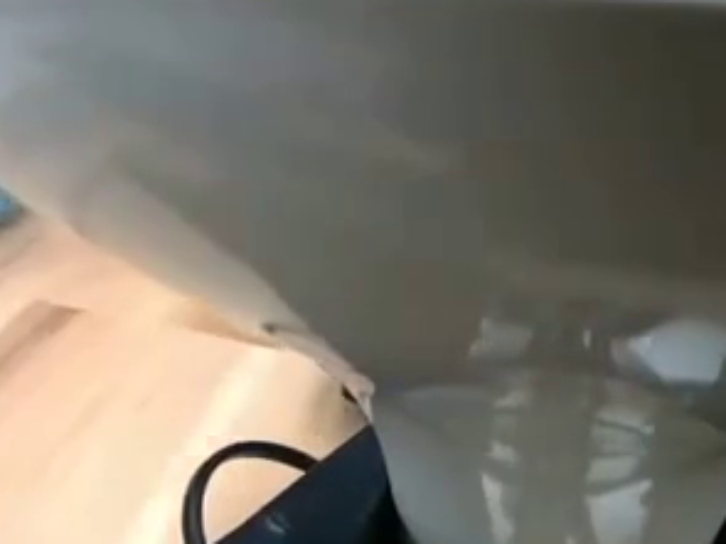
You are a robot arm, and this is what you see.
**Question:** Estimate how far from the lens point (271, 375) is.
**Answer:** 27.7 cm

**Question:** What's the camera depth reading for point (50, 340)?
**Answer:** 27.9 cm

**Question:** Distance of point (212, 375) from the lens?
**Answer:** 27.4 cm

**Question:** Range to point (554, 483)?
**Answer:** 6.3 cm

